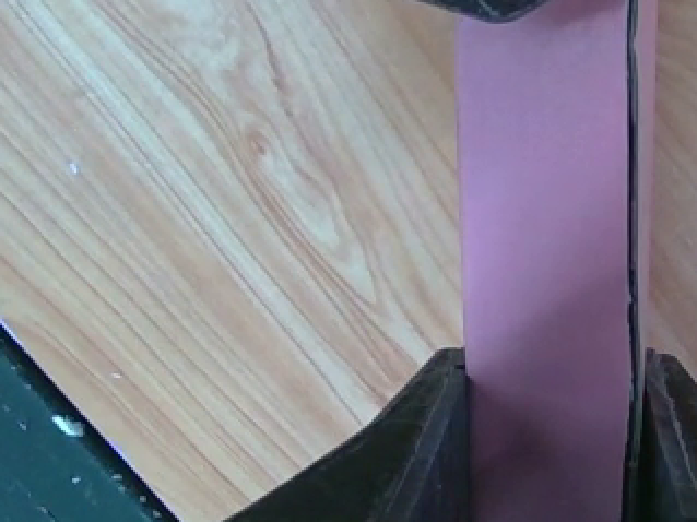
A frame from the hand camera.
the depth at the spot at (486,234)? around 12.0 cm
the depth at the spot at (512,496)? around 12.9 cm
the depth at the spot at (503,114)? around 11.6 cm
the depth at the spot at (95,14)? around 21.4 cm
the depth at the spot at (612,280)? around 11.7 cm
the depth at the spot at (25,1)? around 21.7 cm
